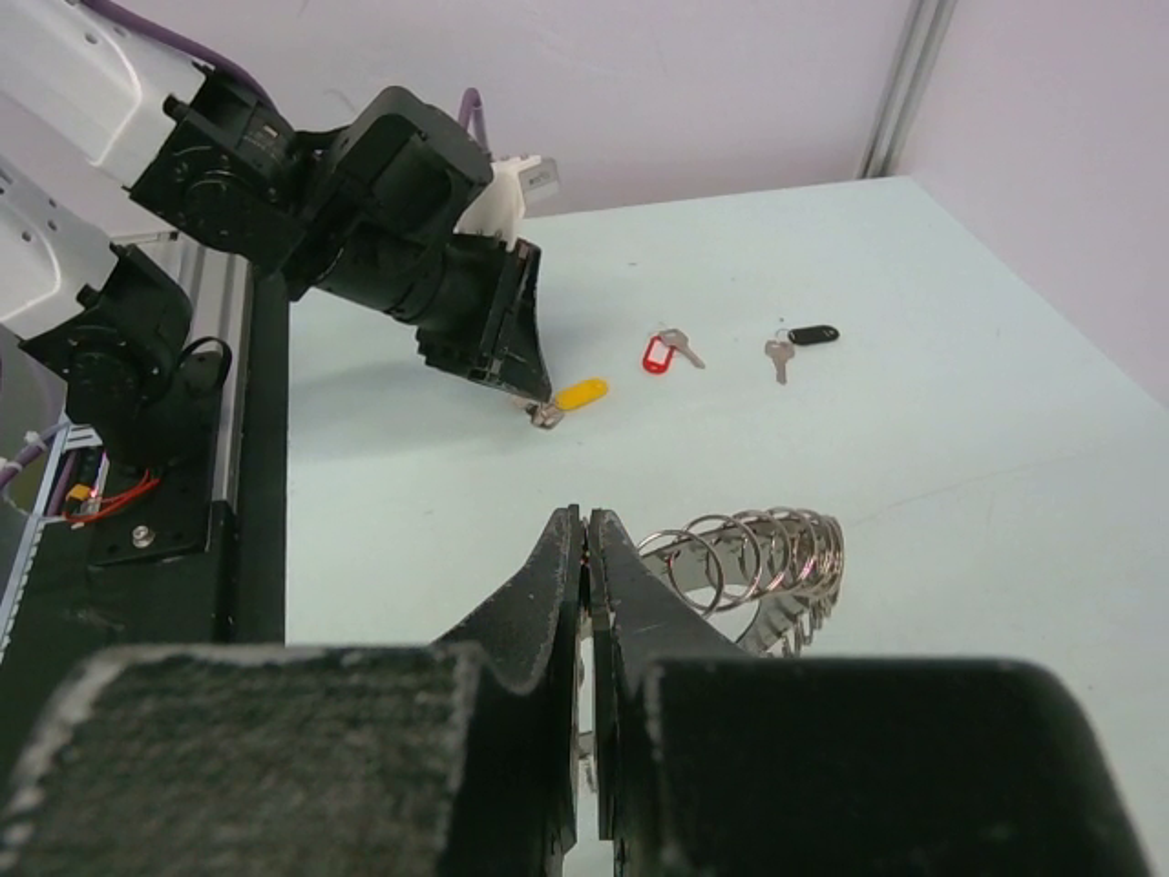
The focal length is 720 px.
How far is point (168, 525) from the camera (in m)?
0.48
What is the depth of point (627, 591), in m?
0.10
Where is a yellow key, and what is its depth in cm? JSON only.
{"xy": [594, 388], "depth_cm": 58.9}
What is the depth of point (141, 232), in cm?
72.1
